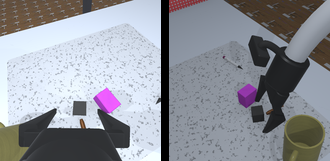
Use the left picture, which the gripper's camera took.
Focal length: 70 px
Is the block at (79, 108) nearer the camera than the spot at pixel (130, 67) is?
yes
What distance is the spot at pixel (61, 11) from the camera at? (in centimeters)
190.4 centimeters
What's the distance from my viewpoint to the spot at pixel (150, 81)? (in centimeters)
19.2 centimeters
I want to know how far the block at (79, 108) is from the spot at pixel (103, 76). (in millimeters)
112 millimeters
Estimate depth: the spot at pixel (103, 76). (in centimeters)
20.1 centimeters
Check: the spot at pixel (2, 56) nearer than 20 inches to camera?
yes
